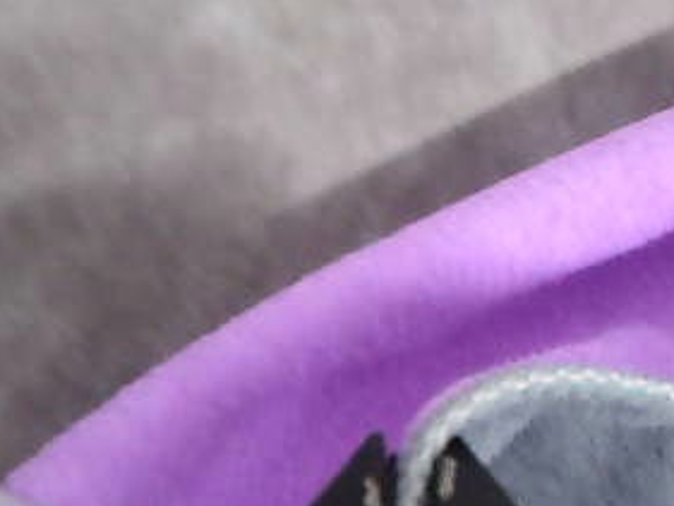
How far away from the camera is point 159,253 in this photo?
0.536 feet

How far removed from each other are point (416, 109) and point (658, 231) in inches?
1.87

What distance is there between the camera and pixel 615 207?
0.608ft

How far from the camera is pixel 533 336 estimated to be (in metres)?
0.173

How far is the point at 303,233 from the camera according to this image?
0.576 feet

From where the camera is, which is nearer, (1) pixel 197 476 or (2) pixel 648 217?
(1) pixel 197 476

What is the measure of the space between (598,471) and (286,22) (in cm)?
10.2

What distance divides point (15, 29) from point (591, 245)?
9.6 centimetres

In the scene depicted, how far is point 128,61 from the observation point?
0.524 feet

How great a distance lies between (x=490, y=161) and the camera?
19.5 centimetres

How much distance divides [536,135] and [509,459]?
0.059 meters

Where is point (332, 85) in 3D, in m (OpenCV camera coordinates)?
(-0.001, -0.027, 0.177)

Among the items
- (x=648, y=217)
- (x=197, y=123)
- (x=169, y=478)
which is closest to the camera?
(x=169, y=478)

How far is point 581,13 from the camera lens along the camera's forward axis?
0.672 ft

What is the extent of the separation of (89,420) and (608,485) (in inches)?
4.09

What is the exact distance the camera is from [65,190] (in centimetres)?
15.6

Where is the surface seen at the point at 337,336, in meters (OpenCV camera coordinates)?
(0.000, 0.012, 0.160)

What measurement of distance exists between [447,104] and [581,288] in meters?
0.040

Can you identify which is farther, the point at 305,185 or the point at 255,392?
the point at 305,185

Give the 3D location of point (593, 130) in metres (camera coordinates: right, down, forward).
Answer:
(0.050, -0.024, 0.207)

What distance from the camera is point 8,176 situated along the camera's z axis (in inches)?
5.99

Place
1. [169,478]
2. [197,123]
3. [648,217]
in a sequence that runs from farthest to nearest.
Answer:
[648,217]
[197,123]
[169,478]
